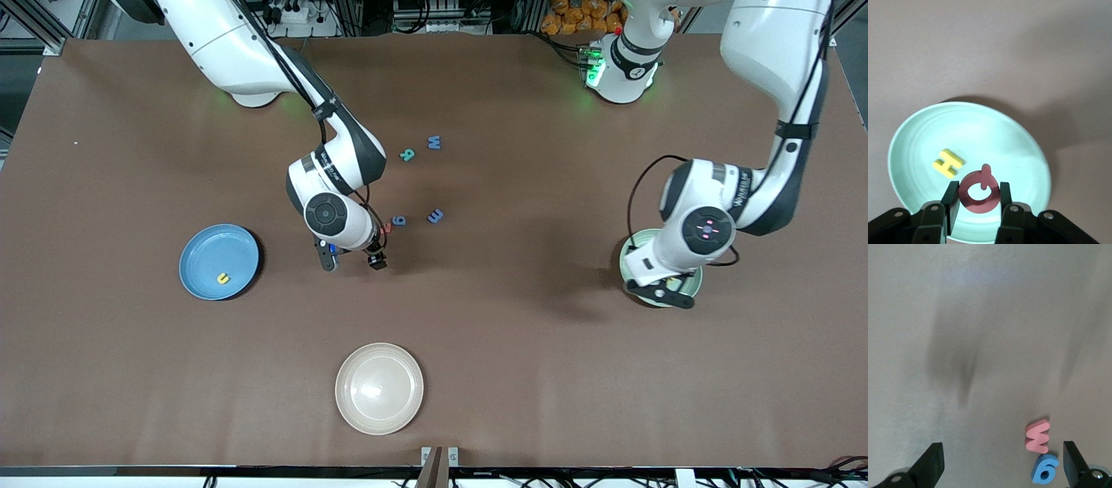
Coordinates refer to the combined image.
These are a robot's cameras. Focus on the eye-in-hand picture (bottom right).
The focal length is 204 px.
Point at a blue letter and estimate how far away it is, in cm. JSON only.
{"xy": [1045, 468], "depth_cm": 21.7}
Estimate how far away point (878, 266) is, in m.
0.151
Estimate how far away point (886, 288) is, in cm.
15.5
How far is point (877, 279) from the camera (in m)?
0.153
